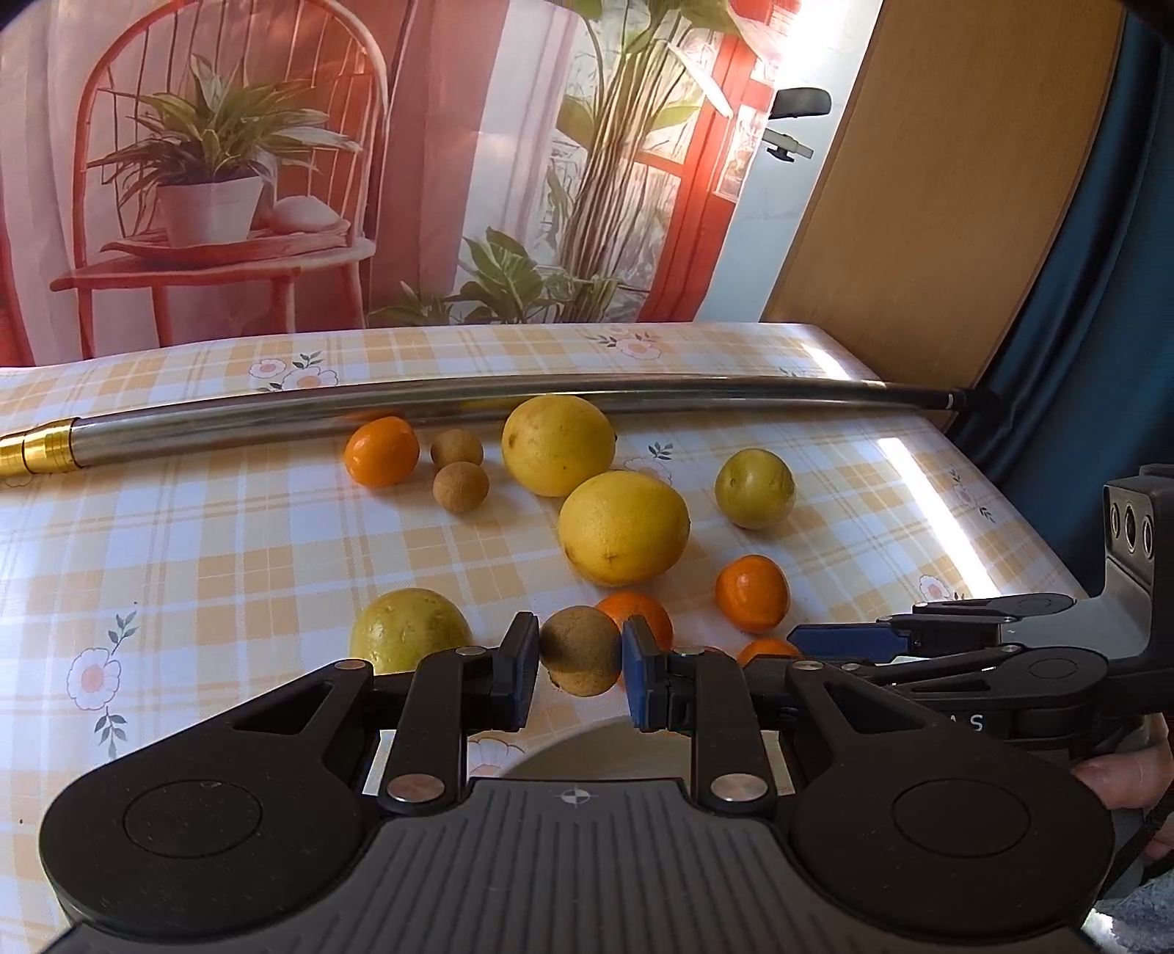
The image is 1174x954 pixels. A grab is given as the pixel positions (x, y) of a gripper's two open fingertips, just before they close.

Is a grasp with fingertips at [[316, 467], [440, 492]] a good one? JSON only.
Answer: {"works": false, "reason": "blocked"}

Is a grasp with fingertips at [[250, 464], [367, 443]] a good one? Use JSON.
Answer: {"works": false, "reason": "finger_hits_object"}

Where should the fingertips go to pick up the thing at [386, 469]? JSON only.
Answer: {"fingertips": [[319, 478], [440, 455]]}

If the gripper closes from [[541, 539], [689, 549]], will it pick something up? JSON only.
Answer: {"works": true}

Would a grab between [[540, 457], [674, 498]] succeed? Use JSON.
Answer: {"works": false, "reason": "misses"}

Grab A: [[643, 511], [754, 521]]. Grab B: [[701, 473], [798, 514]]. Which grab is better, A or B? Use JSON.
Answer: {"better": "B", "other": "finger_hits_object"}

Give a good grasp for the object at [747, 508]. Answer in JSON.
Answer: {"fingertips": [[695, 468], [800, 542]]}

